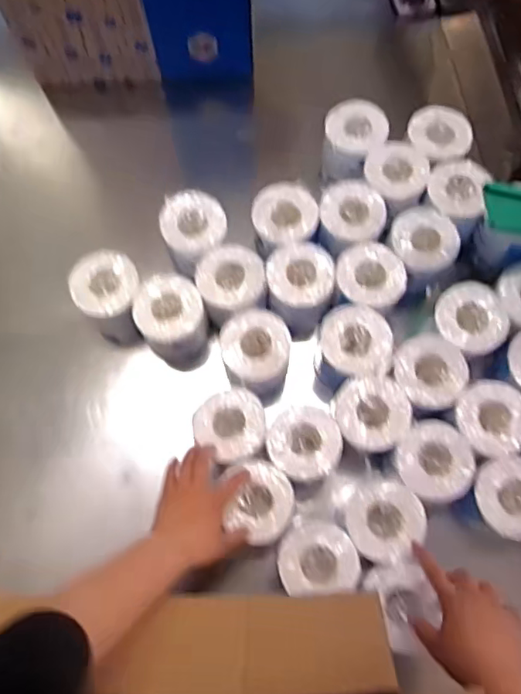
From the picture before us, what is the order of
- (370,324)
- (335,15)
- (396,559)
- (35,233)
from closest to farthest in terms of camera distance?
1. (396,559)
2. (370,324)
3. (35,233)
4. (335,15)

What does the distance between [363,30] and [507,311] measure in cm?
91.9

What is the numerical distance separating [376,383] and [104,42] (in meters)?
0.744

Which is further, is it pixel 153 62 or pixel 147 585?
pixel 153 62

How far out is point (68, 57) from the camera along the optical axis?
38.38 inches

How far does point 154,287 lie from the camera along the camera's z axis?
2.529 ft

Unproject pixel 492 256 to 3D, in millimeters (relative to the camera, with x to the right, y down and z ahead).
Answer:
(359, -140, 842)

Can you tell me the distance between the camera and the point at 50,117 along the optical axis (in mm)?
1028

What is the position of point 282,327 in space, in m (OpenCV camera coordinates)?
(0.030, -0.027, 0.751)

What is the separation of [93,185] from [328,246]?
0.544 meters

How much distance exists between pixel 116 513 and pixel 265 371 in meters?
0.292

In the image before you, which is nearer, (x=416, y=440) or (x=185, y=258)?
(x=416, y=440)

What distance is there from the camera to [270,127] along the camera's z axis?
5.135ft

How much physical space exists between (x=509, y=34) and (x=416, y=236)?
40.7 cm

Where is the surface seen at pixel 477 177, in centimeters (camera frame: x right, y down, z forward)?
(32.8, -25.7, 82.3)

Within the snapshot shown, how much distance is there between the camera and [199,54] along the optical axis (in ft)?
3.183

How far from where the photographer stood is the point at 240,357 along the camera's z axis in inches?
29.28

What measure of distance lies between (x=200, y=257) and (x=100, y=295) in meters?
0.152

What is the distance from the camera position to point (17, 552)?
0.770m

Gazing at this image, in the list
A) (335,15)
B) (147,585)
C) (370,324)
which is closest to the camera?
(147,585)

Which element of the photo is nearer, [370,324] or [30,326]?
[370,324]

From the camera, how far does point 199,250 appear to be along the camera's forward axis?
2.581 feet

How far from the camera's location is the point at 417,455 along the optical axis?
705 millimetres
